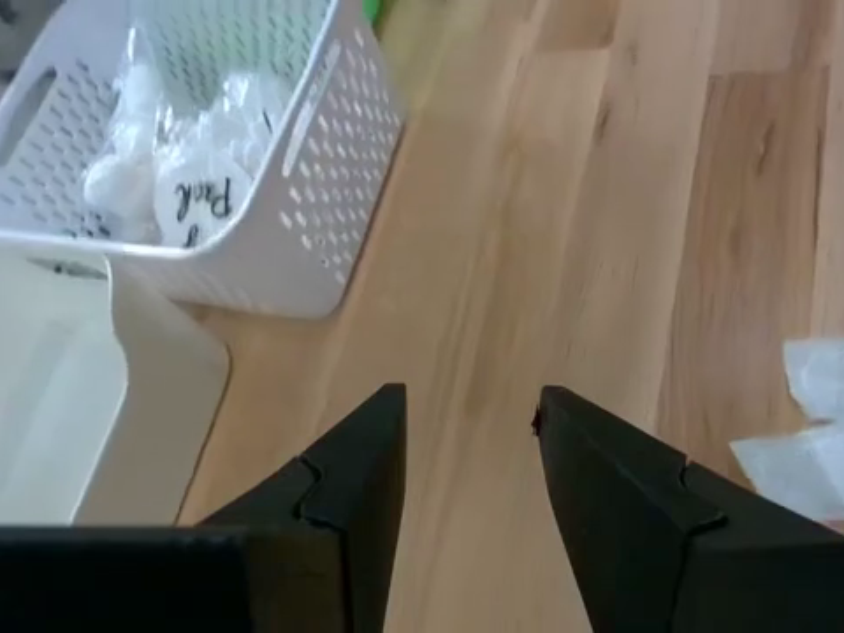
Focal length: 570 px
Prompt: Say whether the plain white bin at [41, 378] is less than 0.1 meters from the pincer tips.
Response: no

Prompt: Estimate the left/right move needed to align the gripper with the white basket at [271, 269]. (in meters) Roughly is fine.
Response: Looks like 0.07 meters left.

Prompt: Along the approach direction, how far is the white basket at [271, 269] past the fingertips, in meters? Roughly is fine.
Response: 0.12 meters ahead.

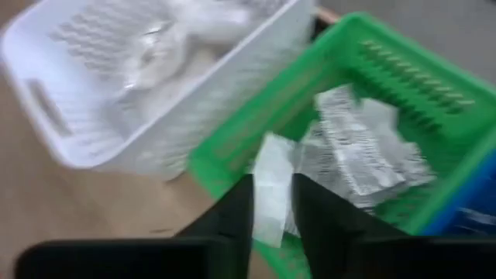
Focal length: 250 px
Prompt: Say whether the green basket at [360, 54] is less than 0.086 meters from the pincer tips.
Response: no

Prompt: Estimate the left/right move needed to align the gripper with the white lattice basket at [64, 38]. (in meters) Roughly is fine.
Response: Looks like 0.16 meters left.

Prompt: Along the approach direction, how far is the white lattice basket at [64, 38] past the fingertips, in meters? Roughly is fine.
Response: 0.12 meters ahead.

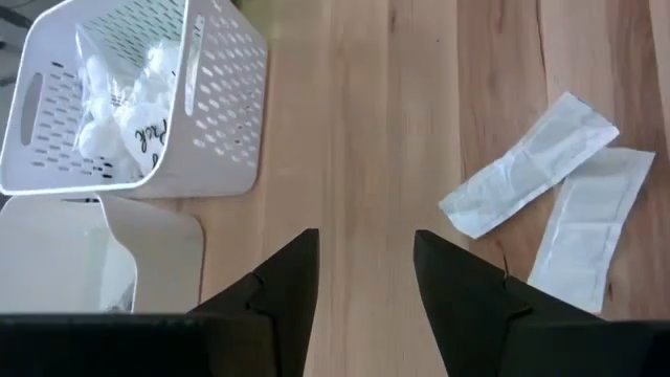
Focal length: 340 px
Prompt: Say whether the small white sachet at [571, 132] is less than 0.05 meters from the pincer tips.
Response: no

